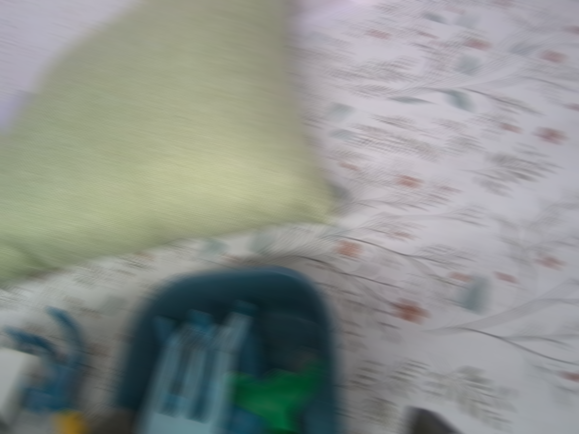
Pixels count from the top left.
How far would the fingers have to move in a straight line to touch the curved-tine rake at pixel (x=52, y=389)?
319 mm

